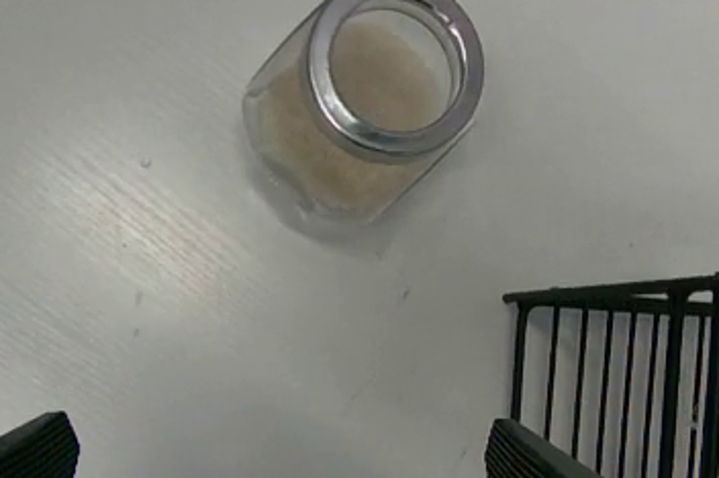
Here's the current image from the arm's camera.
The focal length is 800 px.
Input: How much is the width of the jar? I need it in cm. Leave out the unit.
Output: 7.1
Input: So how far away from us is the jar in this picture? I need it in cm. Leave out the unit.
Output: 29.5
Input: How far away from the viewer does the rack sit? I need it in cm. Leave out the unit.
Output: 42.1
